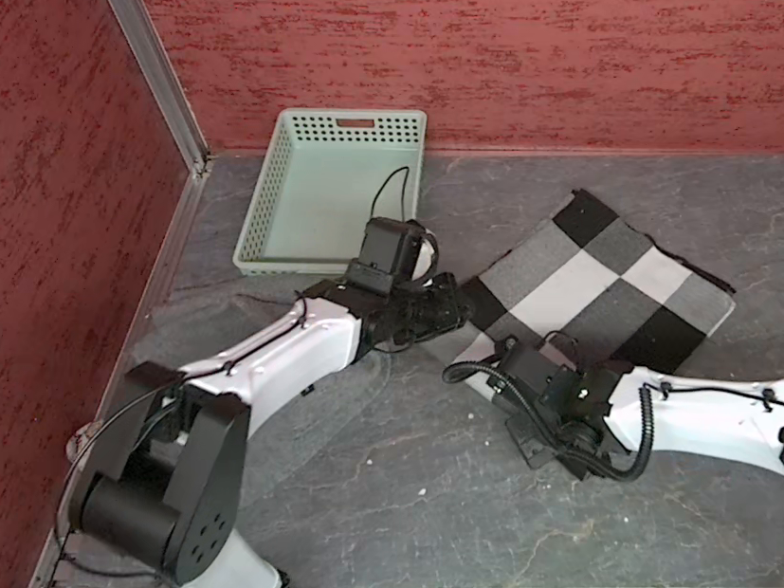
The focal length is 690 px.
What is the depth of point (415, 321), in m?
0.79
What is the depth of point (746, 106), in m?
1.18
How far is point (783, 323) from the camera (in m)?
1.03
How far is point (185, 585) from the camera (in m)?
0.47
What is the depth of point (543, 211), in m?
1.16
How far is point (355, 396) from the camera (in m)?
0.92
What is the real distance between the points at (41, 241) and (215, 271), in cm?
26.4
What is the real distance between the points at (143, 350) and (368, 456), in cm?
35.2
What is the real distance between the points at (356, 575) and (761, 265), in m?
0.74
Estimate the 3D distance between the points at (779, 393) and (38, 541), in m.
0.89
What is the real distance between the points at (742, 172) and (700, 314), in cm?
33.3
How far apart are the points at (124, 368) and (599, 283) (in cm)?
72.2
